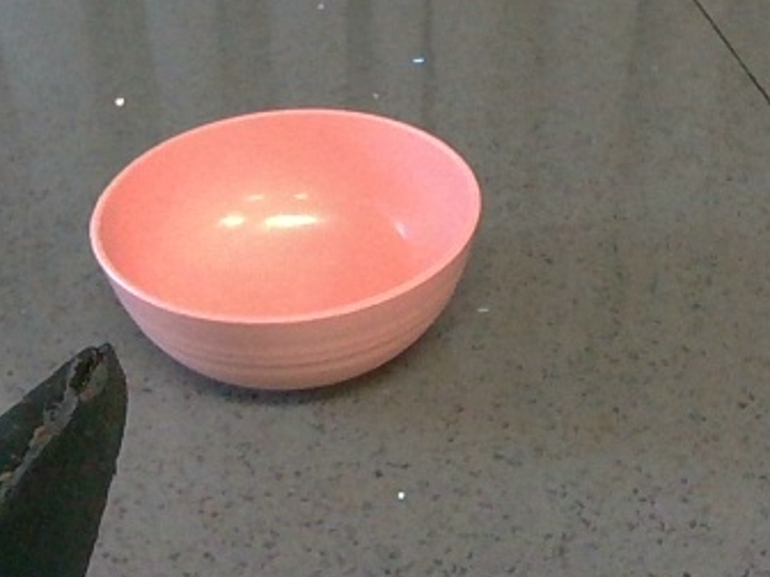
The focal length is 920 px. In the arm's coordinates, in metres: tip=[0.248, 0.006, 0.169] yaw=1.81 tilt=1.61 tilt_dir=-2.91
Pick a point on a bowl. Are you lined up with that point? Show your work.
Bowl: at (287, 230)
Going straight down, the gripper lands: below the image
Error right in the image ≈ -0.056 m
Error up in the image ≈ 0.250 m
Image right, in the arm's axes = (cos(yaw), sin(yaw)) = (cos(1.81), sin(1.81)) = (-0.237, 0.972)
Image up, in the arm's axes = (-sin(yaw), cos(yaw)) = (-0.972, -0.237)
Move = error right * image right + error up * image up = -0.056 * (-0.237, 0.972) + 0.250 * (-0.972, -0.237) = (-0.230, -0.114) m
Target = tip + move = (0.248, 0.006) + (-0.230, -0.114) = (0.018, -0.108) m
Length of the move = sqrt((-0.230)^2 + (-0.114)^2) = 0.257 m
Lined up (within 0.02 m)? 0.257 >= 0.02, so no
